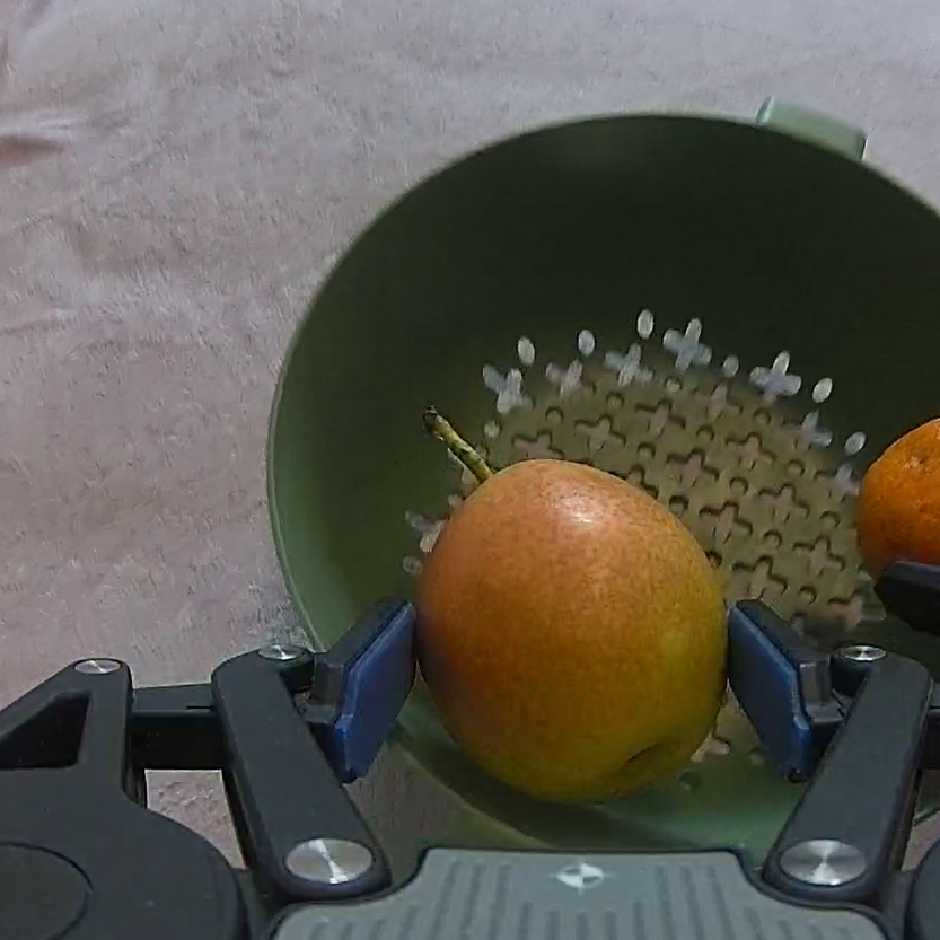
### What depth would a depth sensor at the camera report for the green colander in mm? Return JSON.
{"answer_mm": 215}

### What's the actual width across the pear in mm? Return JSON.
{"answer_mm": 54}

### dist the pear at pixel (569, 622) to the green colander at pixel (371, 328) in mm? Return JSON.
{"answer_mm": 115}

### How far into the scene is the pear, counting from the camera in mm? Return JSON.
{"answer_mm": 129}

